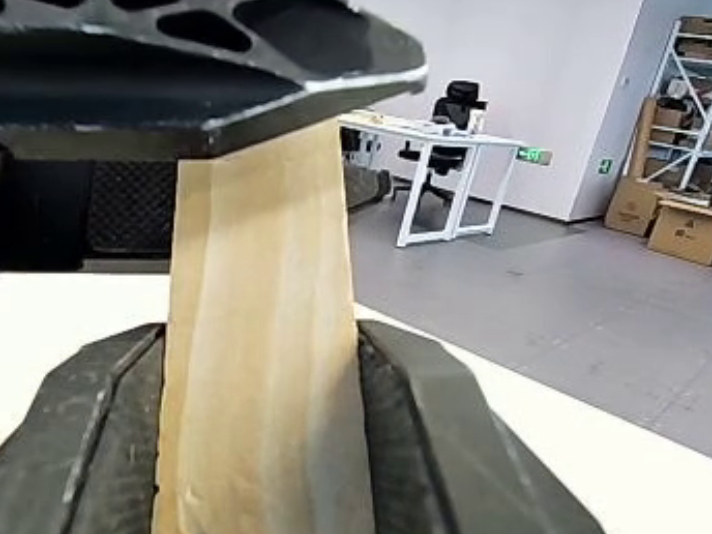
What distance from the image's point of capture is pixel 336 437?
82mm

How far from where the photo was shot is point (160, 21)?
0.07 metres

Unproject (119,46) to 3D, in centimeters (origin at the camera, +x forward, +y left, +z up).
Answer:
(7.2, 2.8, 2.6)

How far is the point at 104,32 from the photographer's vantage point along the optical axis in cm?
7.1

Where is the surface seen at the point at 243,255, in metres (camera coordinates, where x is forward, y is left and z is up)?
(0.089, 0.016, 0.002)

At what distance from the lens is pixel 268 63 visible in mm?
79

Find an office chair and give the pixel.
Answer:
(460, 104)

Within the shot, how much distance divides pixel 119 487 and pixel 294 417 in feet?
0.08

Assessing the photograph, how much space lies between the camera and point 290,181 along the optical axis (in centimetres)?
9.2

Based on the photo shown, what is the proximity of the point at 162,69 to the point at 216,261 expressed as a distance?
0.089 feet

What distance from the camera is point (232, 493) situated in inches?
3.05

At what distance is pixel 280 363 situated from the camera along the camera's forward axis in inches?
3.34

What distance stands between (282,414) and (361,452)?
11mm

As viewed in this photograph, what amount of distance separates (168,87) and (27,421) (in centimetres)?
4.3

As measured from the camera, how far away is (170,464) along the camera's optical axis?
78 millimetres
